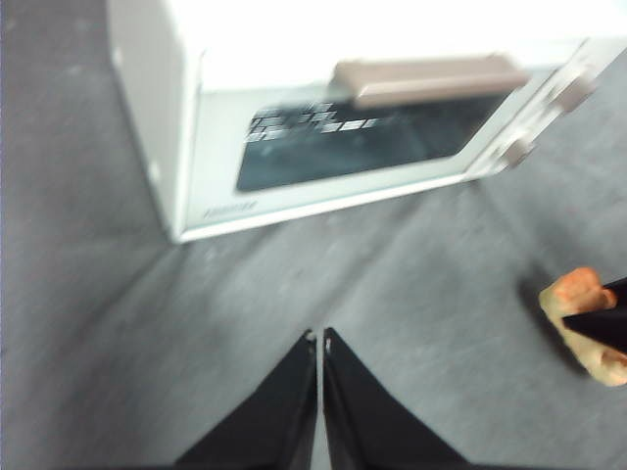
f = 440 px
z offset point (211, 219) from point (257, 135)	6.2 cm
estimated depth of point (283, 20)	22.5 cm
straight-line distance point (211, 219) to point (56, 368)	14.2 cm
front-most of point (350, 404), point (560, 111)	Point (350, 404)
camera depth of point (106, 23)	48.2 cm
